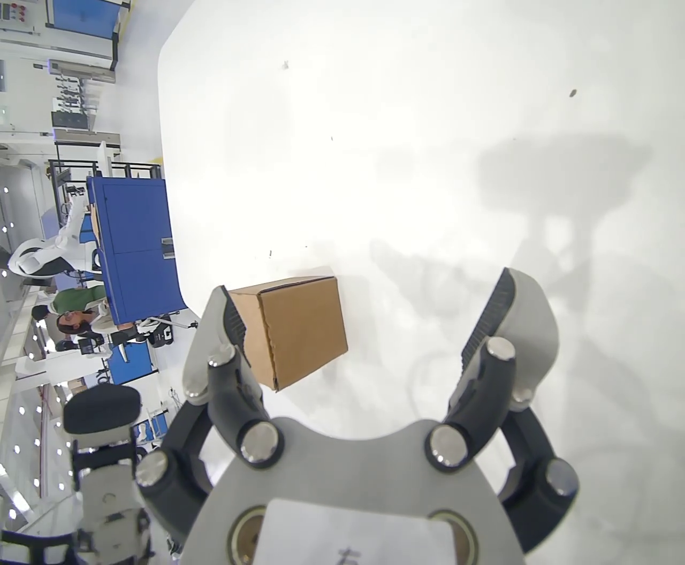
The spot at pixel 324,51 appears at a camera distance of 0.219 m.
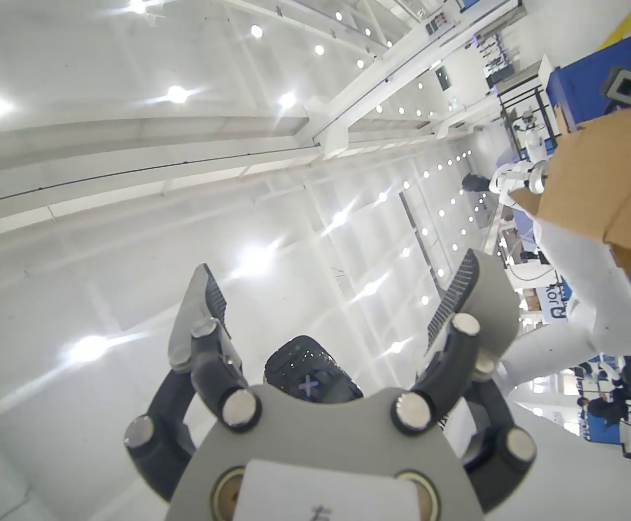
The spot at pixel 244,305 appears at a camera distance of 3.485 m.
